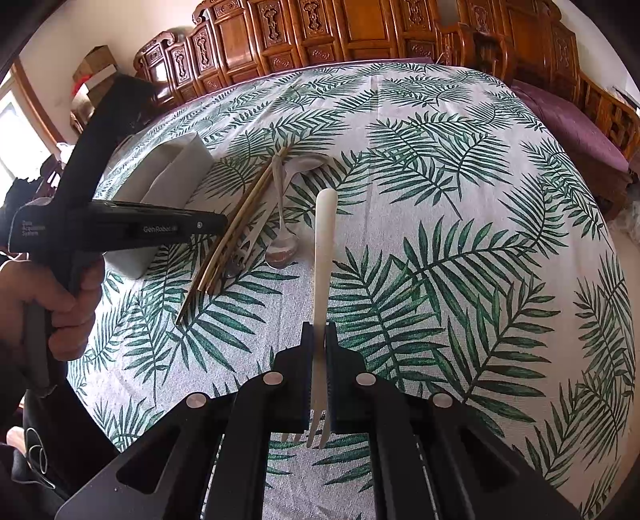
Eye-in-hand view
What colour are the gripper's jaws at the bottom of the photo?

The gripper's jaws are black.

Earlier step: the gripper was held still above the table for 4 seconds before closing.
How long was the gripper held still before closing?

4 seconds

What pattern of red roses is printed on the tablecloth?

No roses; it has green leaves.

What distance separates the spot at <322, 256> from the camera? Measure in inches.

Approx. 5 inches

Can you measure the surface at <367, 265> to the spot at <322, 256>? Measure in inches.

Approx. 2 inches

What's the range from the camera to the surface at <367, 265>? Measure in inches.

Approx. 7 inches

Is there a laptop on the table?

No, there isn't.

